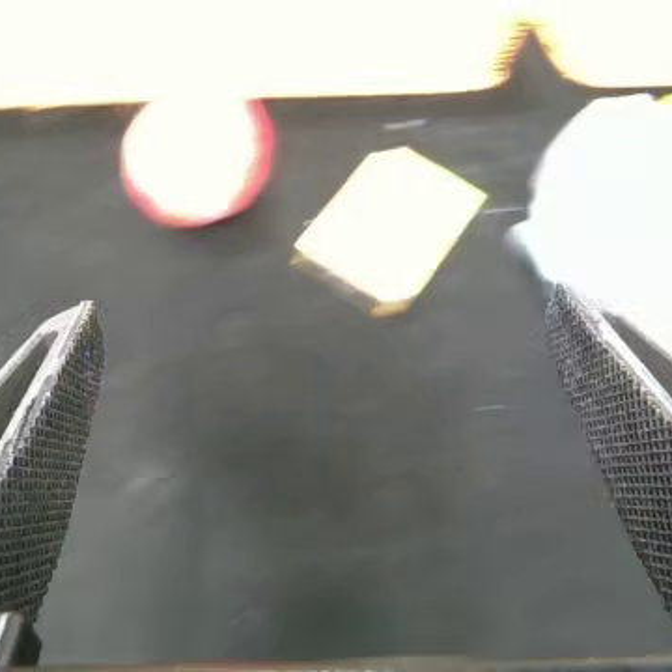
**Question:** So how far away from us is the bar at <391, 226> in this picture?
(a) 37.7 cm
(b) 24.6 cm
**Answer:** a

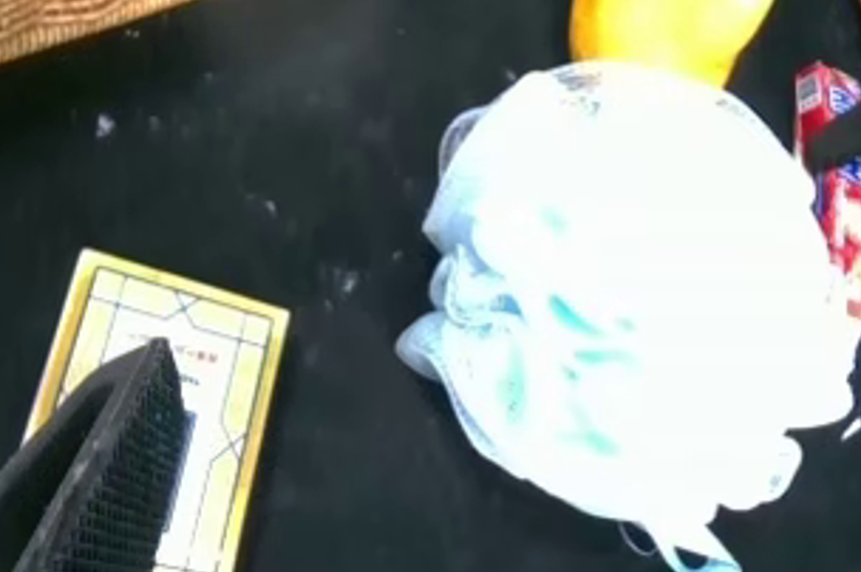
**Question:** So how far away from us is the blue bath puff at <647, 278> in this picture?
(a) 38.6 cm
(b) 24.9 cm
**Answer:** b

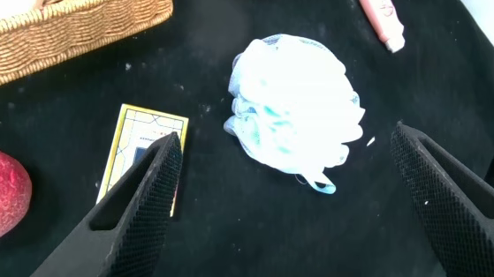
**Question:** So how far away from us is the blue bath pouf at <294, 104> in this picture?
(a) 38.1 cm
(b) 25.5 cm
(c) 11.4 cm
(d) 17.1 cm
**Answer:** b

